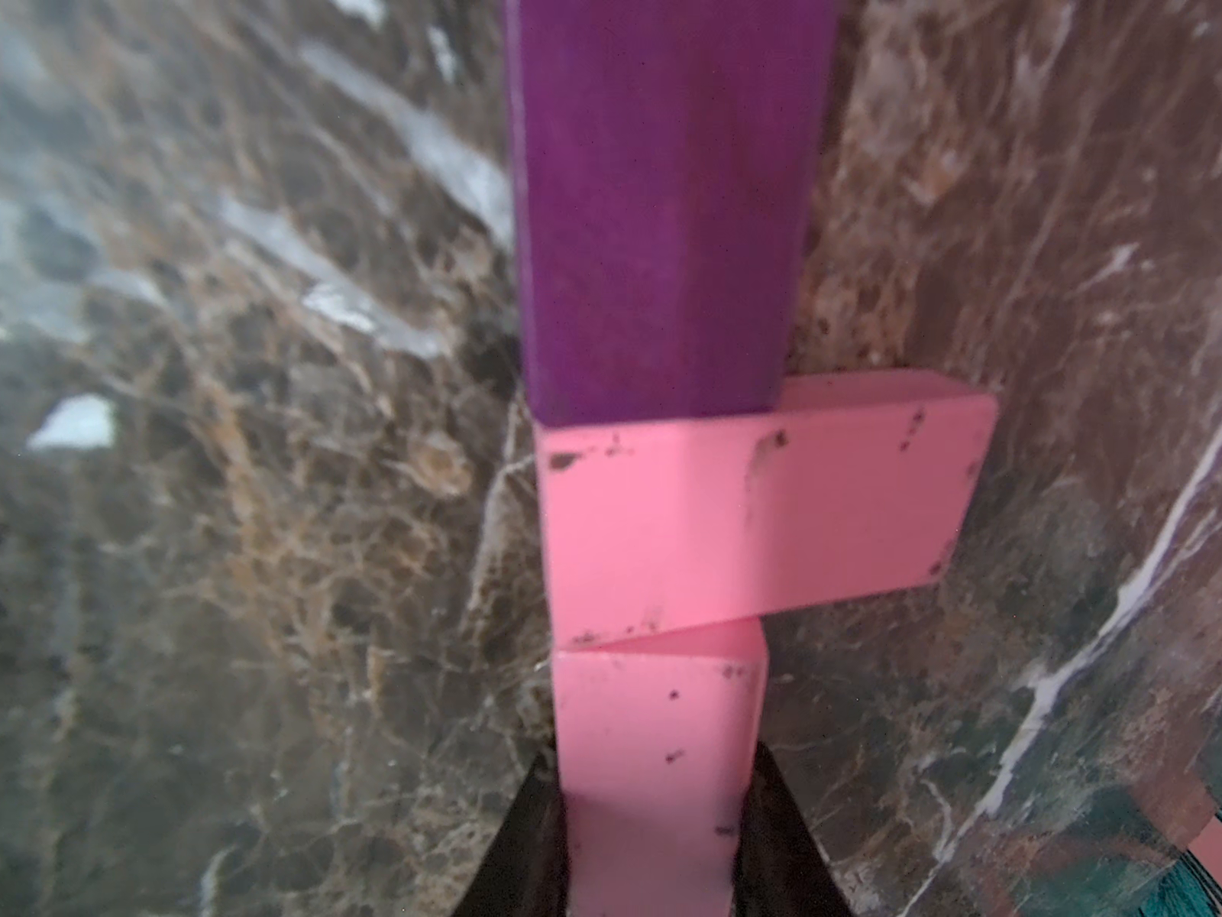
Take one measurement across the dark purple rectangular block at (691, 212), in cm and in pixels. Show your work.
Physical size ≈ 2.9 cm
Edges: (516, 212), (806, 212)
Apparent size = 806 - 516 = 290 px
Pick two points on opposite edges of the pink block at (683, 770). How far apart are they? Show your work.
Physical size ≈ 2.9 cm
Edges: (560, 778), (751, 767)
Apparent size = sqrt((751 - 560)^2 + (778 - 767)^2) = 191 px
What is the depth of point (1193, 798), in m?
0.204
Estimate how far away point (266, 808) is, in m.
0.083
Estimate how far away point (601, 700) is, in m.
0.071
